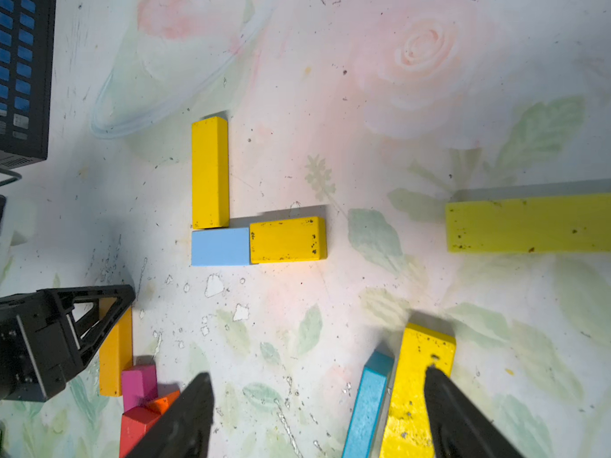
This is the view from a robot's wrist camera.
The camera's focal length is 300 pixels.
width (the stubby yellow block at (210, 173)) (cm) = 3
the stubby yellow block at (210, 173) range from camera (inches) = 10
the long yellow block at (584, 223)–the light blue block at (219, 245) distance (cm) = 24
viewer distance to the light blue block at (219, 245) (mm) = 249
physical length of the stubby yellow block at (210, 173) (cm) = 9
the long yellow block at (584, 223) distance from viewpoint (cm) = 16
